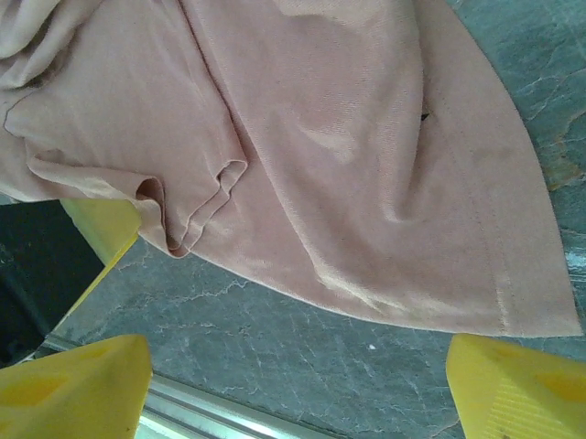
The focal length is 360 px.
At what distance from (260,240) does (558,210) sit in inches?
5.53

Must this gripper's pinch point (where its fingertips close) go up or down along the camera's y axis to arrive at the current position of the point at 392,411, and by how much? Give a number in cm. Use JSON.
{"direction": "down", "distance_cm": 7.7}

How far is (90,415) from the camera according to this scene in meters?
0.069

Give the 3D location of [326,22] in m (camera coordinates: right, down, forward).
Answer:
(0.012, -0.080, 0.147)

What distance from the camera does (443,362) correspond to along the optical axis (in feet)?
0.579

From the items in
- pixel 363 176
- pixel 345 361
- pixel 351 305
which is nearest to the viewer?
pixel 363 176

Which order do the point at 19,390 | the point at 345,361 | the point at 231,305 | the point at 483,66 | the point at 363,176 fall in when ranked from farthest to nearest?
the point at 231,305 > the point at 345,361 > the point at 363,176 > the point at 483,66 > the point at 19,390

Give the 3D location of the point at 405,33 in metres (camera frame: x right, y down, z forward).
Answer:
(0.037, -0.063, 0.122)

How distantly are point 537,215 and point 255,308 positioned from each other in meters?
0.170

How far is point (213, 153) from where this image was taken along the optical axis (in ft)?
0.661

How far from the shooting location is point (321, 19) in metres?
0.149

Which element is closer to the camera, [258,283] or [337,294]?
[337,294]

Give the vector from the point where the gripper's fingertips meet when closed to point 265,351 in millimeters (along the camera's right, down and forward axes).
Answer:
(-22, 58, 153)

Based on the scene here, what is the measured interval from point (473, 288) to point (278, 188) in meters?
0.098

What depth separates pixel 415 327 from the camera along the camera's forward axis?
17.3 centimetres

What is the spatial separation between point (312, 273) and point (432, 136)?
9.4 centimetres

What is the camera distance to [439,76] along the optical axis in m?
0.135

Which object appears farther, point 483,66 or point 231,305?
point 231,305

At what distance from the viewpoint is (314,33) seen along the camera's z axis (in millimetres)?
153

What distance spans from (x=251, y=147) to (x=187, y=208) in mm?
63

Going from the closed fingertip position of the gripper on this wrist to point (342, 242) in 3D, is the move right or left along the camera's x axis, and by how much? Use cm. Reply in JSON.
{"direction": "right", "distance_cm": 2.2}

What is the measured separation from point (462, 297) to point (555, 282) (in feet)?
0.115

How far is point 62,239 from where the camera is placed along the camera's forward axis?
0.498 feet

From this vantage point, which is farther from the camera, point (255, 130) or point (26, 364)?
point (255, 130)

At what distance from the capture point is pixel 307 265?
195mm

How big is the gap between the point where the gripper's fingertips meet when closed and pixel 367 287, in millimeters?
84

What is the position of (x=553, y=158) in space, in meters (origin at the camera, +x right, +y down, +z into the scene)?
(0.091, -0.021, 0.126)
